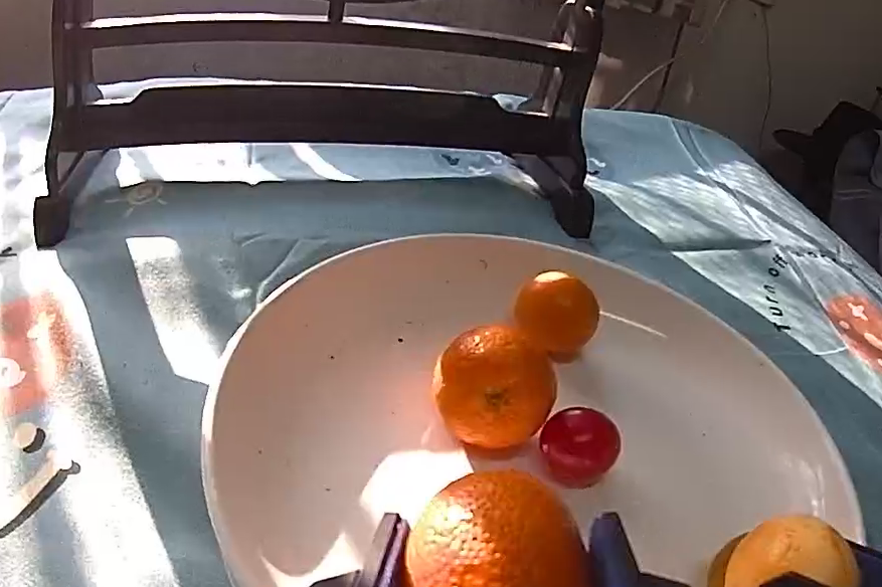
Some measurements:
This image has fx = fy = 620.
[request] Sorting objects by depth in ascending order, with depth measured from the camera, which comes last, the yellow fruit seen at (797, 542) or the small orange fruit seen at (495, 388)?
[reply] The small orange fruit
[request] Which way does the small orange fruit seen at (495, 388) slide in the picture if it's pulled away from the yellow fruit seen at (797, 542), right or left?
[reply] Left
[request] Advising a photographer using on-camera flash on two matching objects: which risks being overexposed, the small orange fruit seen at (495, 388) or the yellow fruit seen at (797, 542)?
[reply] The yellow fruit
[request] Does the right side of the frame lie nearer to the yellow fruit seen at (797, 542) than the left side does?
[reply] Yes
